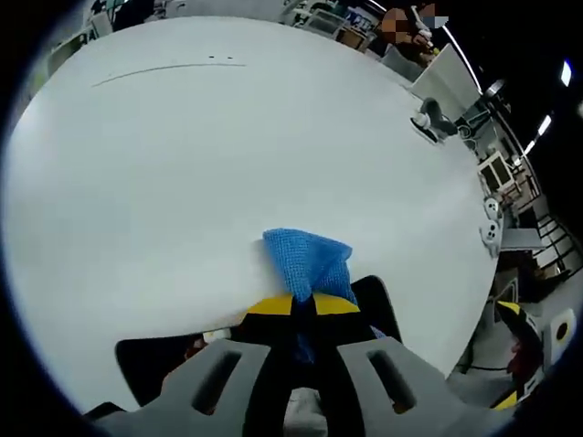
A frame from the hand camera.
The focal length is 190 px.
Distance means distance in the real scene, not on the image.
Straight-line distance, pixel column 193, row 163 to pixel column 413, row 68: 161.4 centimetres.
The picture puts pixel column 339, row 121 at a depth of 25.8 centimetres.
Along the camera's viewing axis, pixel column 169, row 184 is 13.8 centimetres out.
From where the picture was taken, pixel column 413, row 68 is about 87.9 centimetres away.
